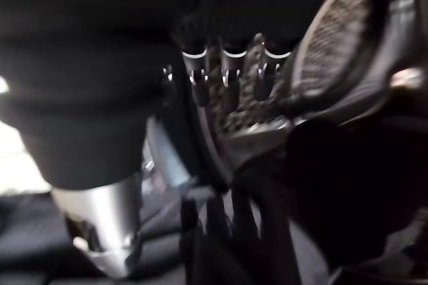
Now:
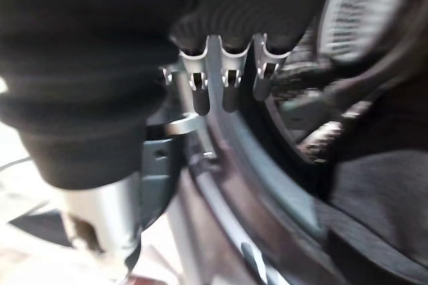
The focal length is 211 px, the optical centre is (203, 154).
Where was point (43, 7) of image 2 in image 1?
on the gripper
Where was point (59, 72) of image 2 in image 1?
on the gripper
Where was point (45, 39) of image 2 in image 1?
on the gripper
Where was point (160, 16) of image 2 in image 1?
on the gripper
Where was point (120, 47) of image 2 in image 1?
on the gripper
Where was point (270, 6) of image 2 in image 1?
on the gripper
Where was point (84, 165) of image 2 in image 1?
on the gripper
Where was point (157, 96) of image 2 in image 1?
on the gripper
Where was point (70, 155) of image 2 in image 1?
on the gripper
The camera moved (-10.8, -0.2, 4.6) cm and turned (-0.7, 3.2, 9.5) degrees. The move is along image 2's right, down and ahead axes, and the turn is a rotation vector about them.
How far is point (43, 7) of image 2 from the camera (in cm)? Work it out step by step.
In image 1: it moves with the camera, so can't triangulate
Depth by eye ≈ 4.2 cm
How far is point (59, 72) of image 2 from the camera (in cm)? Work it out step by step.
In image 1: it moves with the camera, so can't triangulate
Depth by eye ≈ 5.1 cm
